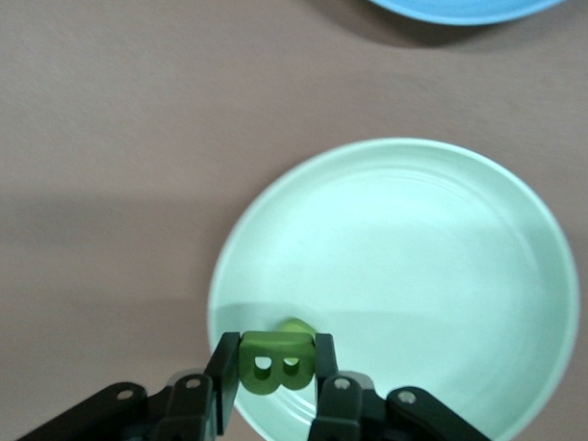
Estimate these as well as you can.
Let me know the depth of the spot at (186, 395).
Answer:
11.0 centimeters.
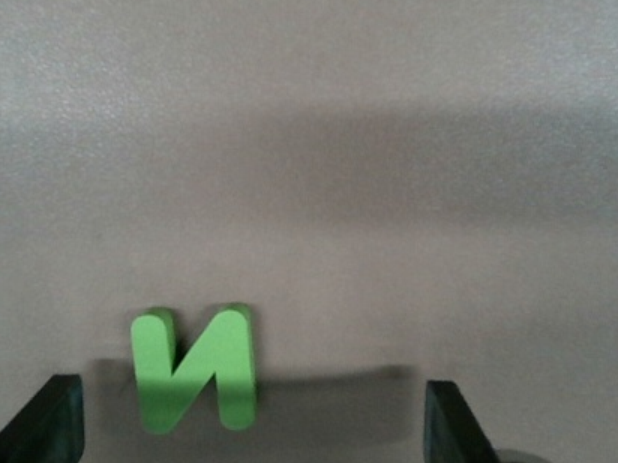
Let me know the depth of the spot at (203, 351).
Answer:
14.9 centimeters.
